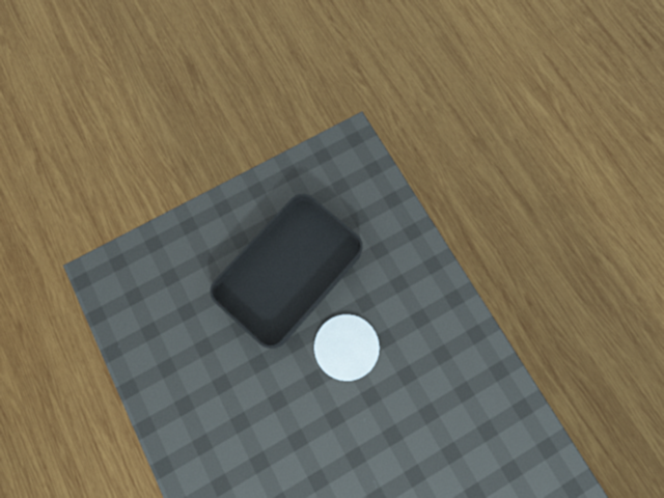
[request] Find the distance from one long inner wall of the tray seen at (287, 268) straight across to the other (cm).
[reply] 12.7
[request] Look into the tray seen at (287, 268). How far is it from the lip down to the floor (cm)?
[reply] 2.4
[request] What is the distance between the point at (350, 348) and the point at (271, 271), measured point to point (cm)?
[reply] 16.3
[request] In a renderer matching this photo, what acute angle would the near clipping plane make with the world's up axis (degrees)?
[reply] 77
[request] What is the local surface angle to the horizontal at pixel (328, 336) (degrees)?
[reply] 0
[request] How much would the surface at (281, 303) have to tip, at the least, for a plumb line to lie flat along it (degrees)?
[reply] 90
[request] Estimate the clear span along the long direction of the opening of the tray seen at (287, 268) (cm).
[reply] 20.3
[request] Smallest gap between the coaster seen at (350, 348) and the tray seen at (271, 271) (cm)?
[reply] 2.5
